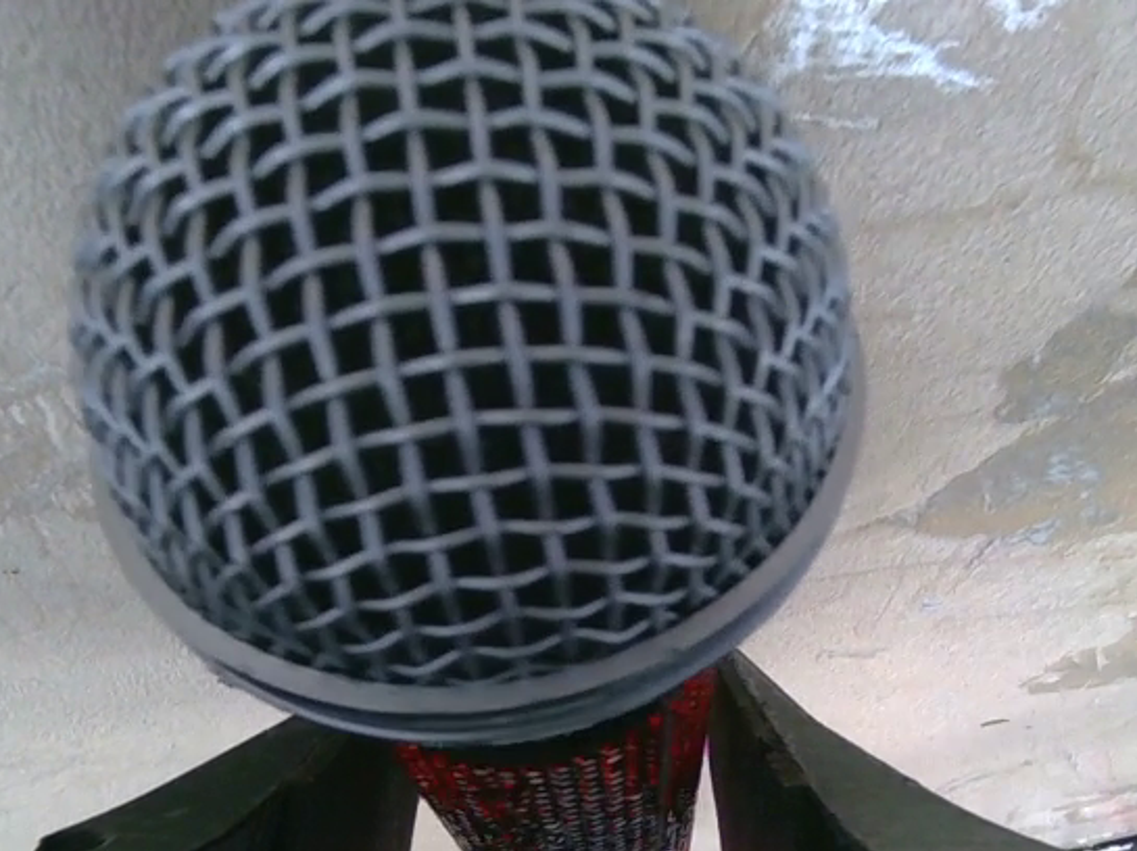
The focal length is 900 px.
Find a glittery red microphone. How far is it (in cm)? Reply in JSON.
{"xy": [468, 343], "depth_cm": 5.6}
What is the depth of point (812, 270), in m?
0.069
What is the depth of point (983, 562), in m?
0.148
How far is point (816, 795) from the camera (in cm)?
8.3
